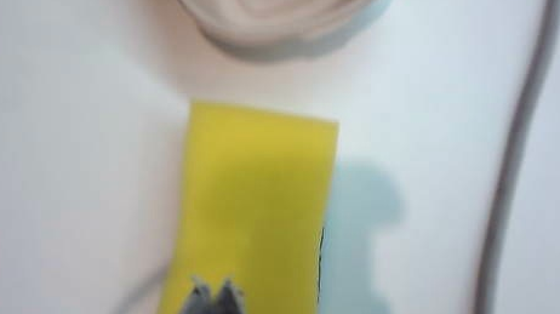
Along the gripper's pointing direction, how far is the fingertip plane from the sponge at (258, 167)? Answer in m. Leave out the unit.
0.127

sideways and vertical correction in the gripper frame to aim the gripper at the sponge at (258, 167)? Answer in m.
right: 0.005 and down: 0.079

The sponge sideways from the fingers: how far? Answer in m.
right: 0.005

